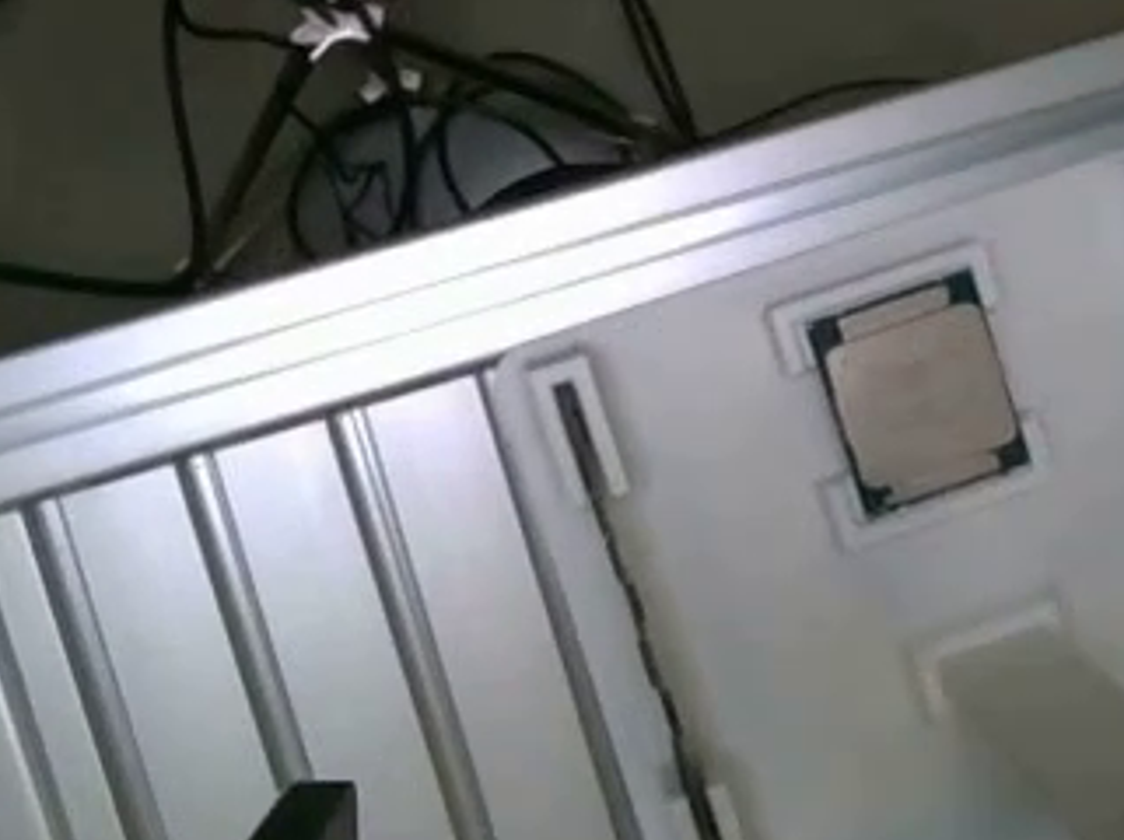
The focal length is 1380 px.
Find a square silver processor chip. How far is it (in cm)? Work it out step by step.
Pixel: (915, 372)
Endpoints: (888, 299), (948, 489)
Size in the image = √((948 − 888)² + (489 − 299)²) = 199 px
Real size ≈ 5.0 cm
Distance = focal length × real size / size in the image = 1380 × 5.0 / 199 = 34.7 cm
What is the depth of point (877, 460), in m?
0.344
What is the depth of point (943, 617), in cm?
35.6
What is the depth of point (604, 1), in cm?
119.9
